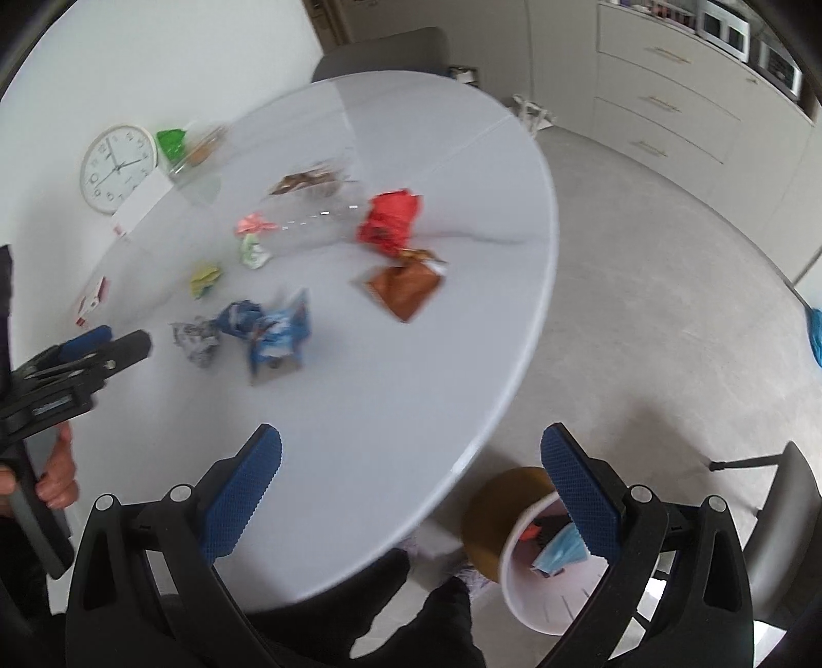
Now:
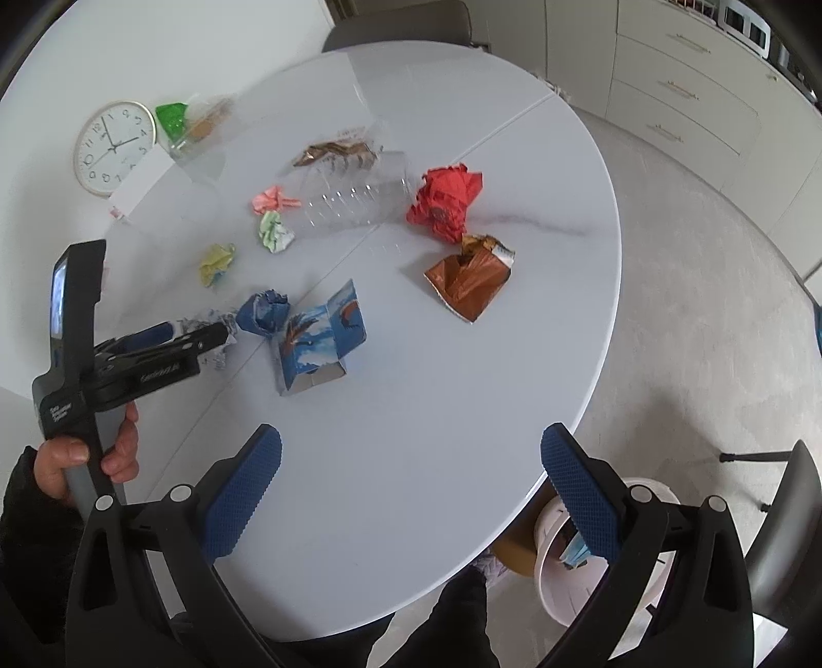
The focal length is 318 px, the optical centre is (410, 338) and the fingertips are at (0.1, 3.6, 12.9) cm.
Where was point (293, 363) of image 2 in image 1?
[258, 356]
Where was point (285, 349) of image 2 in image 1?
[253, 346]
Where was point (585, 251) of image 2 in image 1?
[516, 259]
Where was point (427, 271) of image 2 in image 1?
[370, 281]
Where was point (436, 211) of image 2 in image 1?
[380, 230]
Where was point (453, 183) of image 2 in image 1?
[394, 205]
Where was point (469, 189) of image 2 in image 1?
[408, 210]
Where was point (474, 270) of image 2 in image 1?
[409, 278]
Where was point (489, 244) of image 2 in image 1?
[422, 257]
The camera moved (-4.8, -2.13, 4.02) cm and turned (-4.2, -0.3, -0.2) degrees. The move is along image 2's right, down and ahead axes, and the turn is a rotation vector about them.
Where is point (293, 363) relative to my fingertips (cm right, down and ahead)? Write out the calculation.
Match in image 1: (258, 356)
Lens distortion: too large to triangulate
Depth ~ 21.1 cm
Right of the camera ~ -8.1 cm
Down from the camera ~ 1.7 cm
Offset = (right, down, depth) - fingertips = (-8.1, 1.7, 21.1) - (0.1, 3.6, 12.9) = (-8.2, -1.9, 8.2) cm
Is that point where the fingertips would close? no
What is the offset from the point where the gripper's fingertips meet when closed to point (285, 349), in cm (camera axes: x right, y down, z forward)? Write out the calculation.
Match in image 1: (253, 346)
Lens distortion: too large to triangulate
Depth ~ 22.3 cm
Right of the camera ~ -9.2 cm
Down from the camera ~ 0.8 cm
Offset = (right, down, depth) - fingertips = (-9.2, 0.8, 22.3) - (0.1, 3.6, 12.9) = (-9.3, -2.8, 9.4) cm
Is that point where the fingertips would close? no
